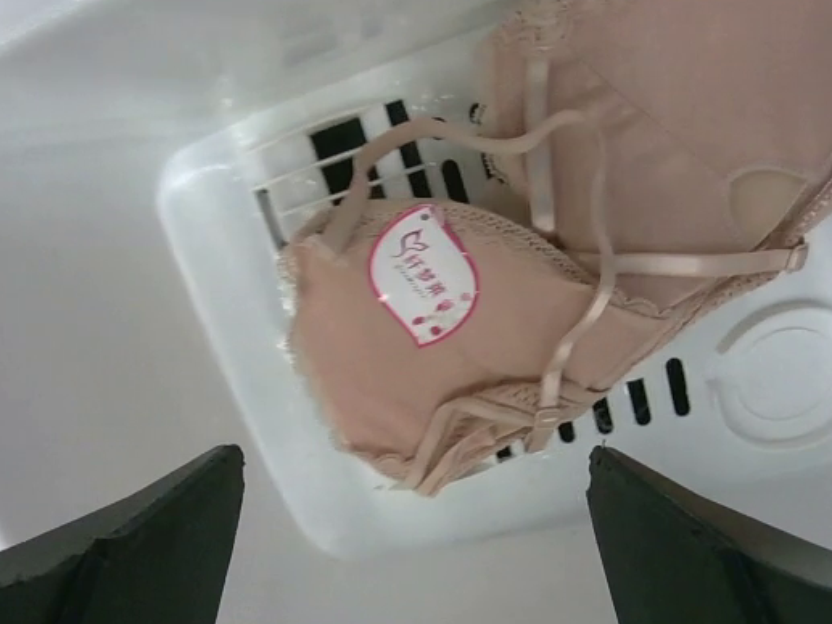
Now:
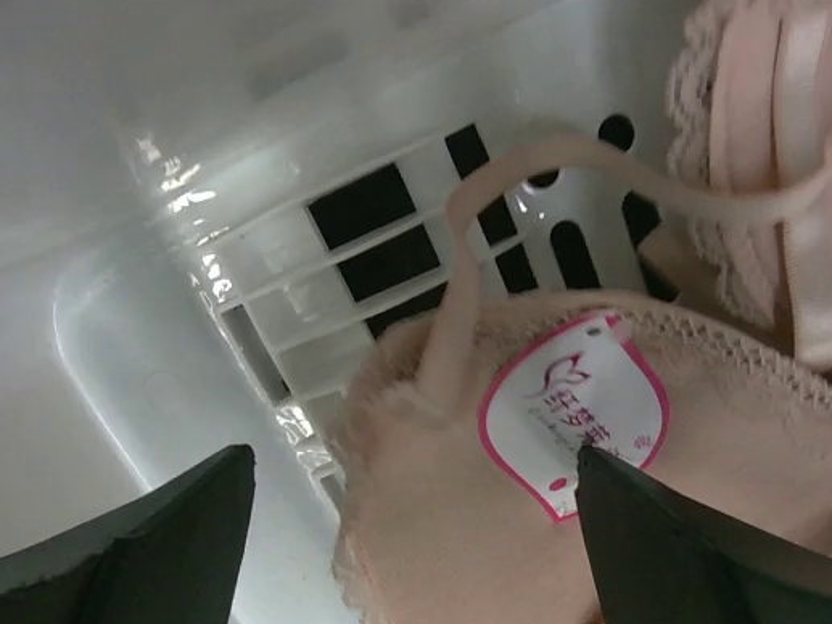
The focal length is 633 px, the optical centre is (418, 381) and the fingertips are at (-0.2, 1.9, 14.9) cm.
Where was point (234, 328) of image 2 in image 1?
[259, 201]
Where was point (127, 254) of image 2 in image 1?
[204, 151]
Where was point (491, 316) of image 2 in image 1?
[371, 207]
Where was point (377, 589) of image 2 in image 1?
[313, 364]
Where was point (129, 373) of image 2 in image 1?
[194, 222]
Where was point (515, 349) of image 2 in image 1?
[383, 226]
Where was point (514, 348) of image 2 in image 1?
[382, 225]
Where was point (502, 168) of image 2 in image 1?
[411, 125]
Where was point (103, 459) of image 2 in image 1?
[174, 270]
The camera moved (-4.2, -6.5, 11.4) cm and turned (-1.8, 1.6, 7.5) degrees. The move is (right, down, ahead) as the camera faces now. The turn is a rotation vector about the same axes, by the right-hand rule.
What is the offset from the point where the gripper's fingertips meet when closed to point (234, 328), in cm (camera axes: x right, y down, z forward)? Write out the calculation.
Same point in image 1: (259, 201)
Lens distortion: small
Without the rotation = (259, 201) rotated by (1.8, -1.6, -7.5) degrees = (215, 202)
Shift in y = 202 - 328 = -126 px
Pixels from centre = 202 - 381 = -179 px
Depth = (focal length * move down - pixels from centre * move ahead) / shift = (633 * (-6.5) - (-179) * 11.4) / (-126) = (-4114.5 - (-2040.6)) / (-126) = -2073.9 / (-126) = 16.5 cm
Right of the camera = (x - centre x) * depth / focal length = (234 - 418) * 16.5 / 633 = -4.8 cm
Down from the camera = (y - centre y) * depth / focal length = (328 - 381) * 16.5 / 633 = -1.4 cm
Offset = (right, down, depth) - fingertips = (-4.8, -1.4, 16.5) - (-0.2, 1.9, 14.9) = (-4.6, -3.3, 1.6) cm
If I closed now, would that point be between the fingertips? no
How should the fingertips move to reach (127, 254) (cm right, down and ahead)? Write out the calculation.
Same point in image 1: (204, 151)
Lens distortion: small
Without the rotation = (204, 151) rotated by (1.8, -1.6, -7.5) degrees = (151, 158)
Shift in y = 158 - 254 = -96 px
Pixels from centre = 158 - 381 = -223 px
Depth = (focal length * move down - pixels from centre * move ahead) / shift = (633 * (-6.5) - (-223) * 11.4) / (-96) = (-4114.5 - (-2542.2)) / (-96) = -1572.3 / (-96) = 16.4 cm
Right of the camera = (x - centre x) * depth / focal length = (127 - 418) * 16.4 / 633 = -7.5 cm
Down from the camera = (y - centre y) * depth / focal length = (254 - 381) * 16.4 / 633 = -3.3 cm
Offset = (right, down, depth) - fingertips = (-7.5, -3.3, 16.4) - (-0.2, 1.9, 14.9) = (-7.3, -5.2, 1.5) cm
If I closed now, would that point be between the fingertips? no
